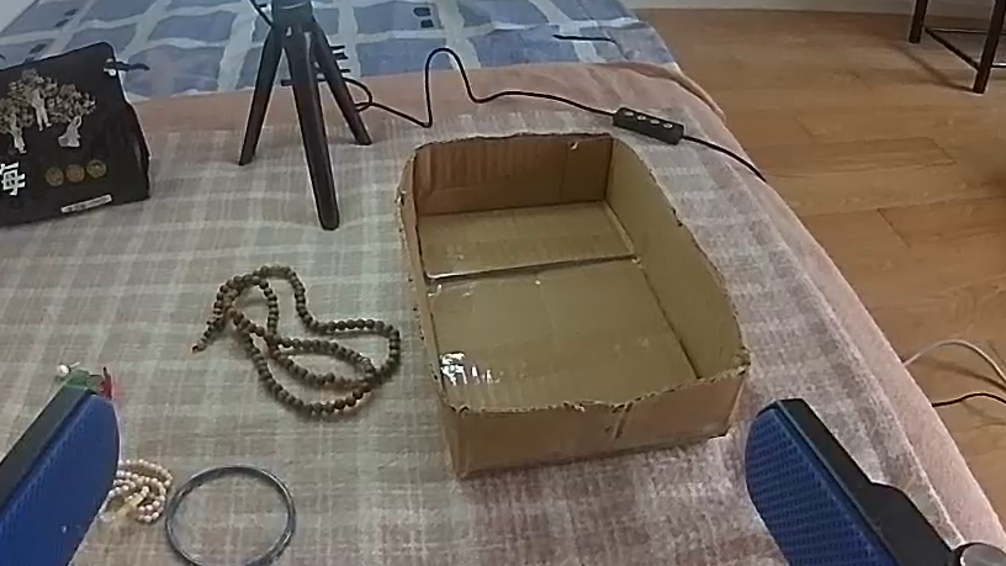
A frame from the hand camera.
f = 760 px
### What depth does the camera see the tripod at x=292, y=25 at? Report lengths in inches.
about 23.0 inches

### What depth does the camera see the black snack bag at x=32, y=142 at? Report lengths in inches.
about 22.9 inches

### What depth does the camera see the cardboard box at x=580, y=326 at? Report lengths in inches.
about 18.9 inches

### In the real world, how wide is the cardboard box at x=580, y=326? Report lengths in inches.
about 7.7 inches

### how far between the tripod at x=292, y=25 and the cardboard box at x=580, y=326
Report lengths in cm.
about 31.5 centimeters

